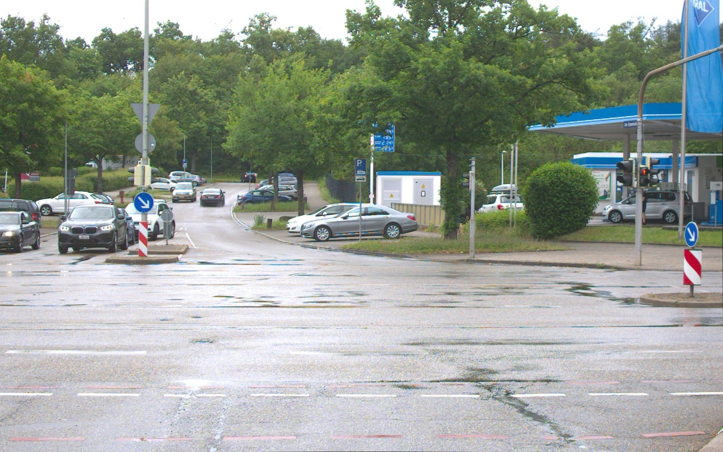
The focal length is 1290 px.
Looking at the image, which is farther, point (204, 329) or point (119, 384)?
point (204, 329)

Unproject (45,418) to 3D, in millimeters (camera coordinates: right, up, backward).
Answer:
(-2280, -1424, -9376)

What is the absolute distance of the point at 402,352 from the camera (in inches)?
552

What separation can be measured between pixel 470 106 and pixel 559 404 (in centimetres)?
3169

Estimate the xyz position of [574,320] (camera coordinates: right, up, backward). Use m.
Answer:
(3.02, -1.39, -18.10)

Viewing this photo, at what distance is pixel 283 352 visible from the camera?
45.3ft

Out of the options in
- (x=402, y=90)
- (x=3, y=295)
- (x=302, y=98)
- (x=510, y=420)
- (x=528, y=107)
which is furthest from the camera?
(x=302, y=98)

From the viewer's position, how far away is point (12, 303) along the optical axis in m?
20.5

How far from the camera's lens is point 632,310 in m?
20.4

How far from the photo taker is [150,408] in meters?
9.91

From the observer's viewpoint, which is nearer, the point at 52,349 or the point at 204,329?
the point at 52,349

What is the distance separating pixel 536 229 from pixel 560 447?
4241 cm

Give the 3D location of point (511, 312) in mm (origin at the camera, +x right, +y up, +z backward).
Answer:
(2337, -1386, -19789)

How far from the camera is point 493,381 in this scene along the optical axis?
11802 mm

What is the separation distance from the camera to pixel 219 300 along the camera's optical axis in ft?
70.2

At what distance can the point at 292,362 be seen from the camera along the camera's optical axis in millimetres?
13060

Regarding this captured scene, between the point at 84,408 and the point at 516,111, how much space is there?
34385 millimetres

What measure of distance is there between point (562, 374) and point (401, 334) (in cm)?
398

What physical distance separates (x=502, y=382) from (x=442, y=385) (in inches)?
26.9

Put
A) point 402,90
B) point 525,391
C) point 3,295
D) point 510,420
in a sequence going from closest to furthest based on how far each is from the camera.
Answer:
point 510,420
point 525,391
point 3,295
point 402,90

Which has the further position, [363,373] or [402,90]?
[402,90]

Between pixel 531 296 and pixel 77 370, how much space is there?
39.2ft

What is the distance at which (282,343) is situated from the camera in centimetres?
1463
